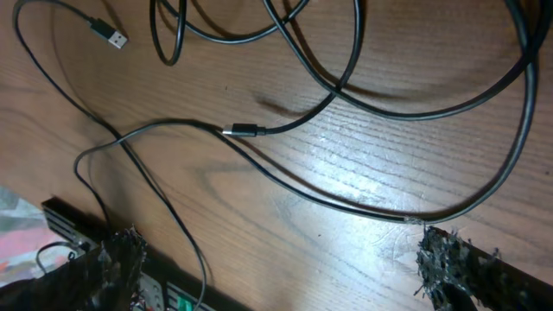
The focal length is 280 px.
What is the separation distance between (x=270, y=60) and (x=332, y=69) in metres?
0.049

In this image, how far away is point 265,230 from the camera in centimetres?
27.6

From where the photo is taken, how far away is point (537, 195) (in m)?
0.162

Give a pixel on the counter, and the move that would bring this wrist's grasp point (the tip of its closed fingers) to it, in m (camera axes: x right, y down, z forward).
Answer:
[346, 173], offset (0.056, -0.020, 0.119)

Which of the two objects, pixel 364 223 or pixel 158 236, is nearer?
pixel 364 223

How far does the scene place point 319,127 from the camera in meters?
0.211

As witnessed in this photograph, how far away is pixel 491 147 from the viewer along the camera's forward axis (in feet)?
0.539

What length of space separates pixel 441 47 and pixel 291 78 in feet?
0.315

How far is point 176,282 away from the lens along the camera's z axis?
1.201ft

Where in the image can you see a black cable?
[346, 208]

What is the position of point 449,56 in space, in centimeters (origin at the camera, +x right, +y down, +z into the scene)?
(10.0, -5.6, 15.8)

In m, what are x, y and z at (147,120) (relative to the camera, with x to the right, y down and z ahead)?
(-0.137, -0.036, 0.302)

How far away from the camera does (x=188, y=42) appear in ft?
0.790

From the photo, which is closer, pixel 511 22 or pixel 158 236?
pixel 511 22

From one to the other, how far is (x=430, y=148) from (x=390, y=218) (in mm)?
61

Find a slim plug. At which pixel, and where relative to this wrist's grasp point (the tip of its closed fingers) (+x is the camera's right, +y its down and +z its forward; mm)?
(240, 130), offset (-24, -52, 113)

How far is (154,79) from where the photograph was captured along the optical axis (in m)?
0.276

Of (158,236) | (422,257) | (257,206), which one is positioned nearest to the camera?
(422,257)

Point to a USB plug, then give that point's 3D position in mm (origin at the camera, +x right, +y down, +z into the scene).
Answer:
[109, 34], at (-157, -113, 264)

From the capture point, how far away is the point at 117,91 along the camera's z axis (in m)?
0.308

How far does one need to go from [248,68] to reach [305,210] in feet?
0.420
